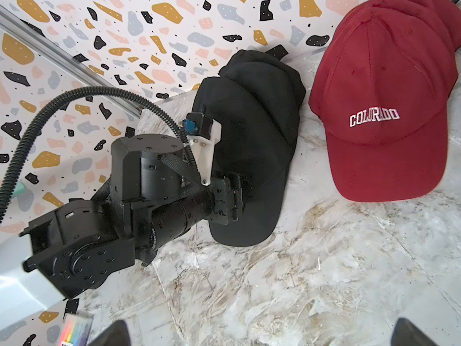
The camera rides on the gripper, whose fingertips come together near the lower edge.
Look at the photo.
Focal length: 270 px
Q: Required end-effector translation to the black cap located at (252,99)? Report lengths in metres.
A: left by 0.018 meters; up by 0.005 meters; forward by 0.385 meters
Q: Move the end effector until it points at the red cap located at (387,71) — how far in each direction, sideways and vertical? Report lengths in metres.
A: right by 0.164 meters; up by 0.053 meters
Q: If I'm looking through this camera, how far away is the red cap located at (387,71)? Report lengths in metres.
A: 0.353 meters
